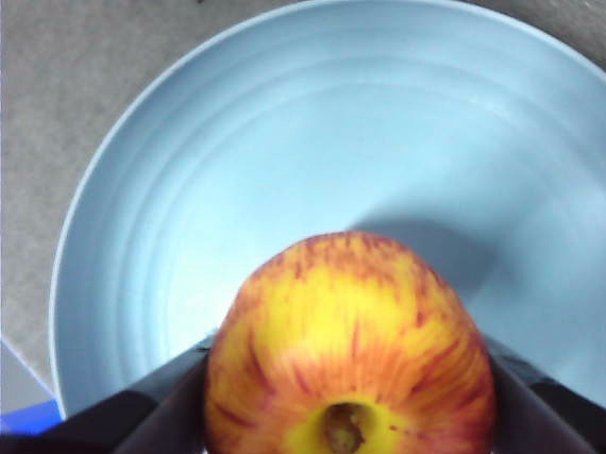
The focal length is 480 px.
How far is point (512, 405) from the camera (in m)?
0.105
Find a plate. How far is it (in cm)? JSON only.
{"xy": [438, 127], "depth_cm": 14.8}
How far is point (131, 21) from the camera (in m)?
0.174
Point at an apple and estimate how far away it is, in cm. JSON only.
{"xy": [348, 360], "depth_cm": 8.7}
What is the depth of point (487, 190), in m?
0.147
